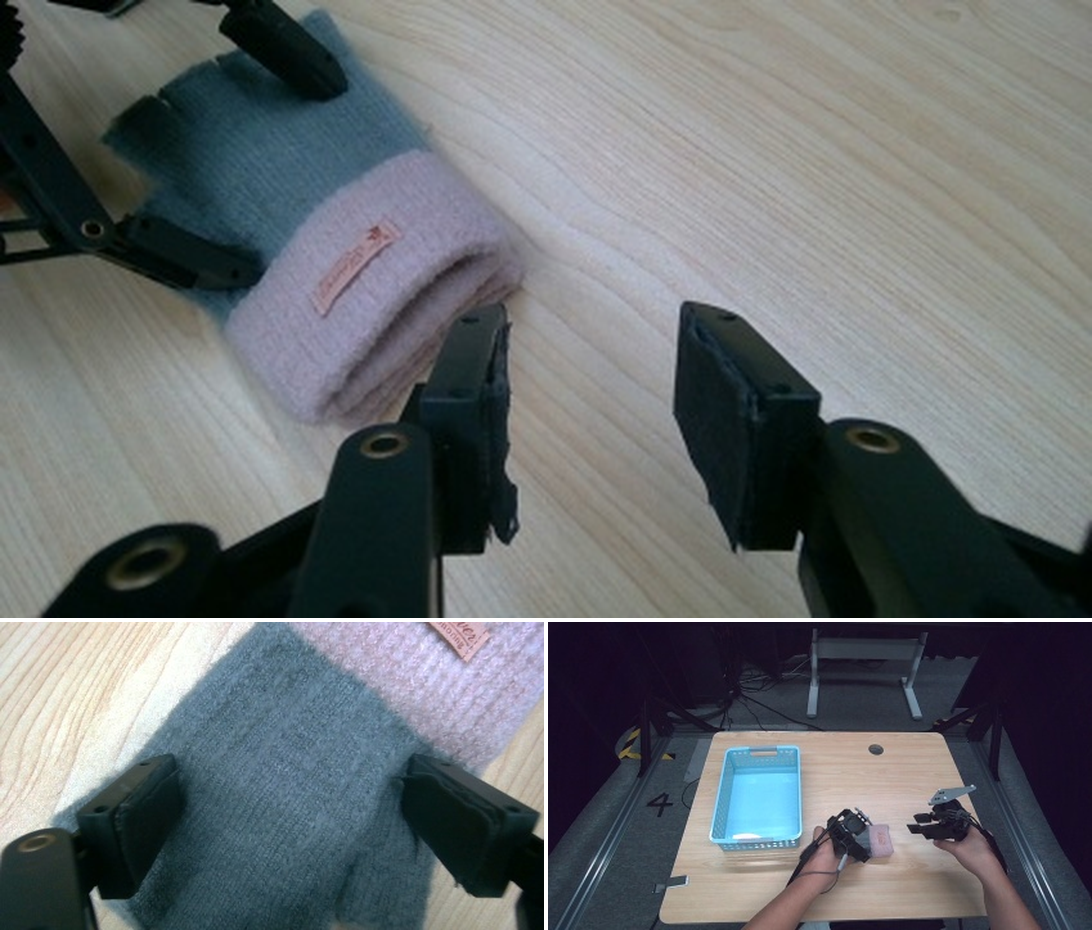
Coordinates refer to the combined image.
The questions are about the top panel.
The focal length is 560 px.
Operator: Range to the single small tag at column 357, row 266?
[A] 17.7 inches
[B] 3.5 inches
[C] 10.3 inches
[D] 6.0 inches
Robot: D
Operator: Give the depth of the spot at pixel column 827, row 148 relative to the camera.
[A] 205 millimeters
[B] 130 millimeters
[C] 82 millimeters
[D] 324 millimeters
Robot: A
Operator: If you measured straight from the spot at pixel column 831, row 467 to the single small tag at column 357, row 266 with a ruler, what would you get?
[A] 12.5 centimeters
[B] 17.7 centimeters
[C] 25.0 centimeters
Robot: A
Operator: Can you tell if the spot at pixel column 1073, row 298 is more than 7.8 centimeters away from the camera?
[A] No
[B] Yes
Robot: B
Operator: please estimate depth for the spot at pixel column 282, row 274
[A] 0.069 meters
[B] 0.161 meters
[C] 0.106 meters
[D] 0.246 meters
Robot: B
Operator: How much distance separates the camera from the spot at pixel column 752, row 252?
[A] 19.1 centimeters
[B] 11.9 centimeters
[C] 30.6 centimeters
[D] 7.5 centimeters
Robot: A
